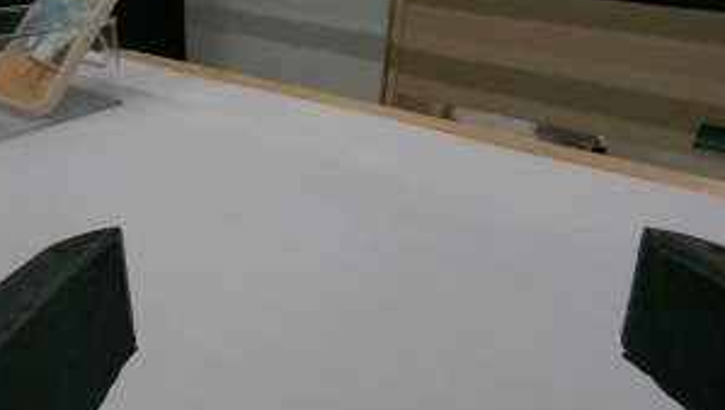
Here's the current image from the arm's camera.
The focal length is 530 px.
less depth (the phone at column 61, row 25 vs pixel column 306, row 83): the phone at column 61, row 25
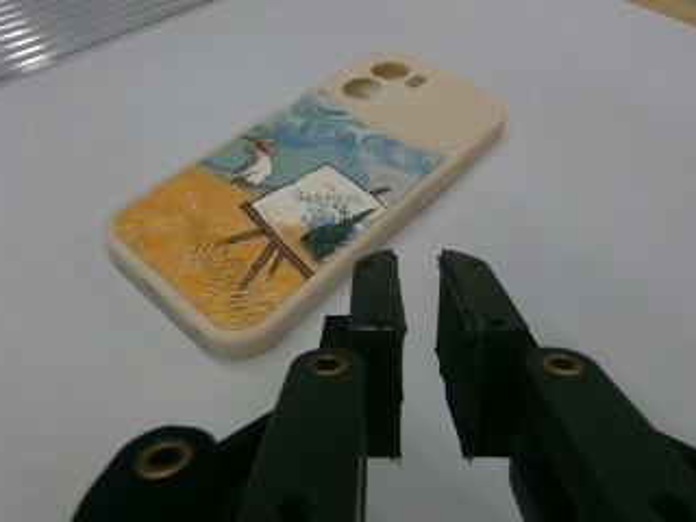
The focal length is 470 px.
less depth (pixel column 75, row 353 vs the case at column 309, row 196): pixel column 75, row 353
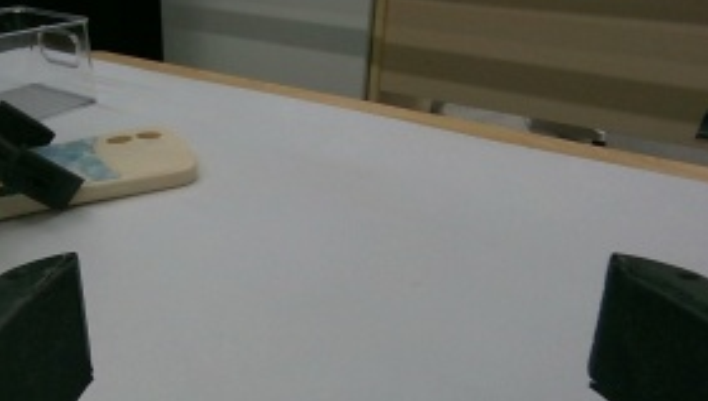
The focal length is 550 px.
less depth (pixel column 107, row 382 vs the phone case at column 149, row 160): pixel column 107, row 382
